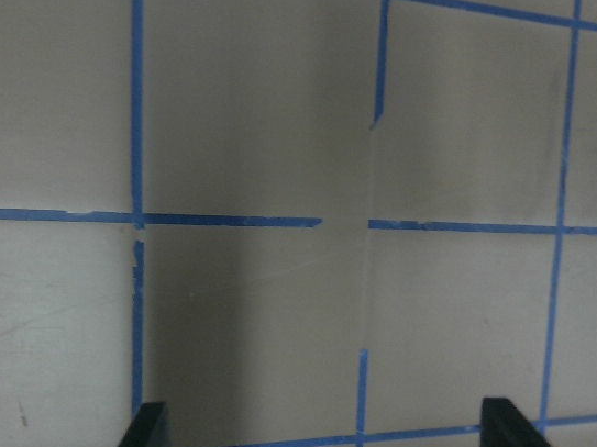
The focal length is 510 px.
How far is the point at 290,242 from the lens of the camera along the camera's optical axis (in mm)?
524

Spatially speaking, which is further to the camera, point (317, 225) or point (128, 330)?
point (317, 225)

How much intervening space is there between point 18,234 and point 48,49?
6.52 inches

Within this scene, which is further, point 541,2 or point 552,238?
point 552,238

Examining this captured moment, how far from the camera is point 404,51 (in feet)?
1.767

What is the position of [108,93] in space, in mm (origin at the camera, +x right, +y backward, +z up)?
(-173, -459, 118)

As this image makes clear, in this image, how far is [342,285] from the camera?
1.790 ft

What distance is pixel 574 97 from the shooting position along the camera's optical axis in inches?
23.90

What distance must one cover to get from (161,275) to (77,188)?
11.1 centimetres

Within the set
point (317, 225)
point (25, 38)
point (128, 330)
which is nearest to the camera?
point (25, 38)

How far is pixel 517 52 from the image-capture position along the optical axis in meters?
0.579

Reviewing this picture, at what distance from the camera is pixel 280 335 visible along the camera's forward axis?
20.90 inches

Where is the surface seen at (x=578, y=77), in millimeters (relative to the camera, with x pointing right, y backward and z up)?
(327, -606, 171)

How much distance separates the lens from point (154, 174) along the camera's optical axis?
47.8 cm

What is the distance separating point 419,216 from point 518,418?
444 mm

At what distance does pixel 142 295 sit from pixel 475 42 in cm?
44.1

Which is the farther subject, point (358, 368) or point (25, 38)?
point (358, 368)

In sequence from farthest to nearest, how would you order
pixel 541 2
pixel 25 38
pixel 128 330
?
pixel 541 2
pixel 128 330
pixel 25 38

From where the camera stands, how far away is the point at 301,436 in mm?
550

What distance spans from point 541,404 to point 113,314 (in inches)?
20.55

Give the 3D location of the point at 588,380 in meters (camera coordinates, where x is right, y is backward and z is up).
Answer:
(0.369, -0.658, -0.200)

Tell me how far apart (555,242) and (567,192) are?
61mm

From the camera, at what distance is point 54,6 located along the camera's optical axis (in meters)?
0.439
